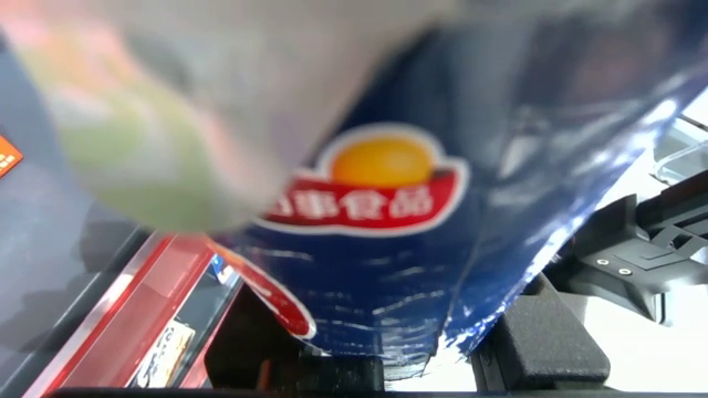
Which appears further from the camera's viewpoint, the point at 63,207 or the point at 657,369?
the point at 657,369

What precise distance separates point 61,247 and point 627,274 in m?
0.351

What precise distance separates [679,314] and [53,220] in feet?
1.363

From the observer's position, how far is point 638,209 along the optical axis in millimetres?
236

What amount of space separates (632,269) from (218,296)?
455 millimetres

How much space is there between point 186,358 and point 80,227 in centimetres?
33.1

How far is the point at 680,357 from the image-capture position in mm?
262

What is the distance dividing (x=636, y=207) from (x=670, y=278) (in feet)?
0.207

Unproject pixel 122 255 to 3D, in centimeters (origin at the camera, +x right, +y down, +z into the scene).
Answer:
(-10.7, 2.4, 16.6)

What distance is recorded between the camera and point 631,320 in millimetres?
272

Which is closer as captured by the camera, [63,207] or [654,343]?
[63,207]

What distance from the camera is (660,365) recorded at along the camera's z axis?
0.258 metres

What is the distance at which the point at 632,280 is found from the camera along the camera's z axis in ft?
0.882

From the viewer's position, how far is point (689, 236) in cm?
22.0

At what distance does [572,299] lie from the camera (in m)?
0.279

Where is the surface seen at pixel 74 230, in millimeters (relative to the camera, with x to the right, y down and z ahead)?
(-128, 12, 163)

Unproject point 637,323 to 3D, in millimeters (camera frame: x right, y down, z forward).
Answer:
(215, 91, 271)

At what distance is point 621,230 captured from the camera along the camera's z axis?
0.780 ft

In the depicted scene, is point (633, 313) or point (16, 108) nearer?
point (16, 108)

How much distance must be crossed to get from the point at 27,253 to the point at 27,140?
0.057 meters

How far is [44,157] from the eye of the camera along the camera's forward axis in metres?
0.171
